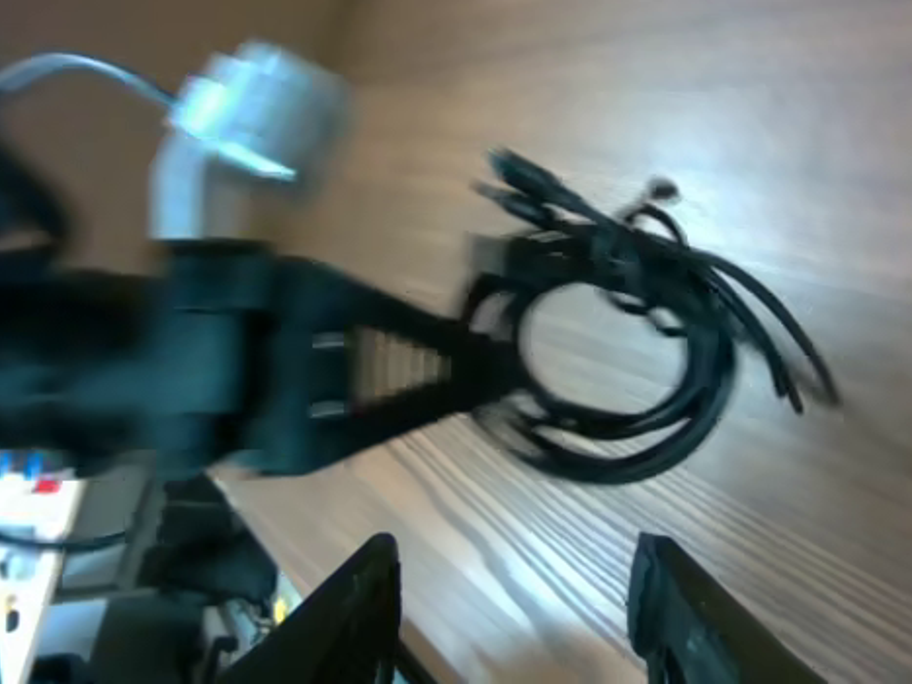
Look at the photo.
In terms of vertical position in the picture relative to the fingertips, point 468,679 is further down.
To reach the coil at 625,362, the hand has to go right.
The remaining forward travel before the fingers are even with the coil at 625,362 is 0.288 m.
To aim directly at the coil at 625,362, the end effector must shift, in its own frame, down.
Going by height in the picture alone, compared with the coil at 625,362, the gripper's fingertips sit lower.
